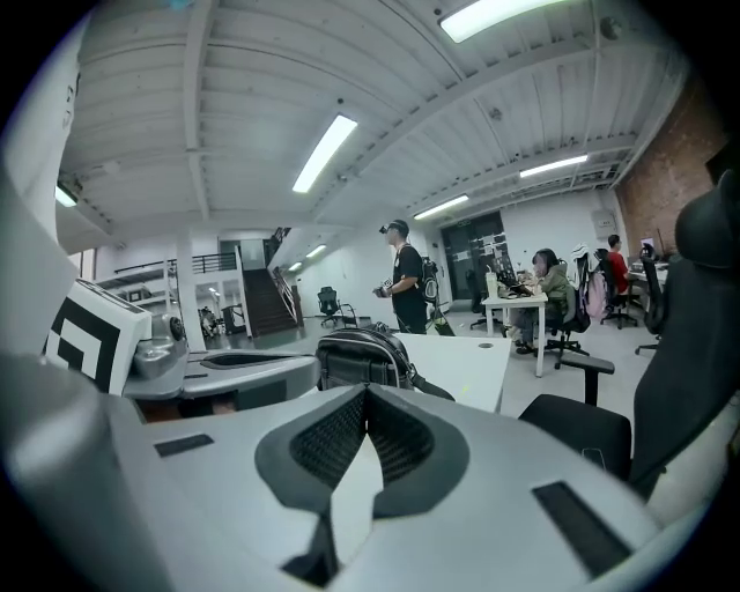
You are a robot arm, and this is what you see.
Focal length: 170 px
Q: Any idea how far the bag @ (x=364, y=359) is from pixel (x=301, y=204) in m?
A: 3.45 metres.
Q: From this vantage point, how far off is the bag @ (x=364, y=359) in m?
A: 0.33 metres.
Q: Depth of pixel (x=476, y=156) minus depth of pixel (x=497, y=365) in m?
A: 1.57 metres.
